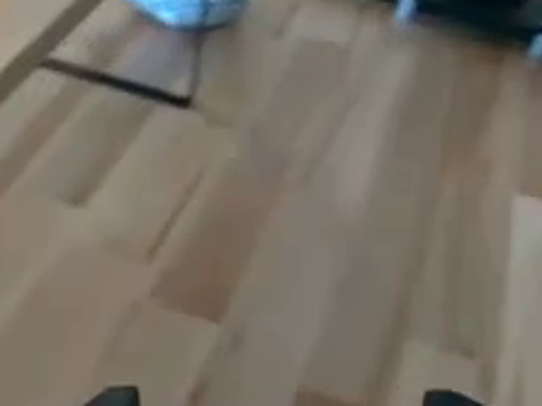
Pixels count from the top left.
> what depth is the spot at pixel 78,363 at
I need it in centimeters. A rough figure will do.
about 34 centimeters
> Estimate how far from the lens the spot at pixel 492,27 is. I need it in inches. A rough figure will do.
about 25 inches
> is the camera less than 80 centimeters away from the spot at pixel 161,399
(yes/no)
yes
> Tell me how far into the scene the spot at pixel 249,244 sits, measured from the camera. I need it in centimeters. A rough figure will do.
about 41 centimeters
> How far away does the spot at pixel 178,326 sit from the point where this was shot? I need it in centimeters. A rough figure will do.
about 36 centimeters
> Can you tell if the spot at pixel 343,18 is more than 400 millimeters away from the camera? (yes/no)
yes
